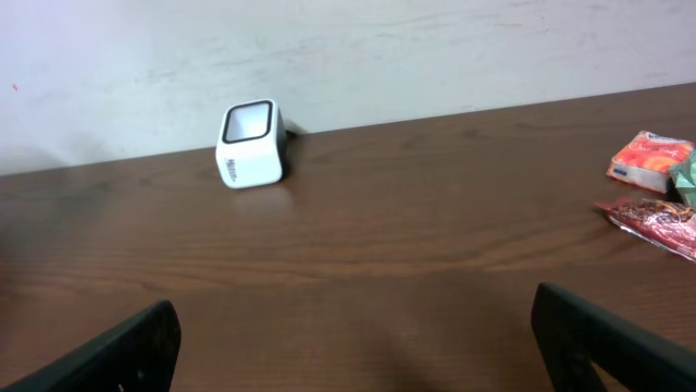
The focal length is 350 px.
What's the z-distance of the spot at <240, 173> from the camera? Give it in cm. Its depth is about 48.7 cm.
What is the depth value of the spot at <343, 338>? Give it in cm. Approximately 28.0 cm.
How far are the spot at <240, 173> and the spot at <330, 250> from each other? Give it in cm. ~19.6 cm
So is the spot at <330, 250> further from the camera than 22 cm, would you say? Yes.
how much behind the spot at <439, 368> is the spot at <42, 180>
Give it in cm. 44.1 cm.
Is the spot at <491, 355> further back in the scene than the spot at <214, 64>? No.
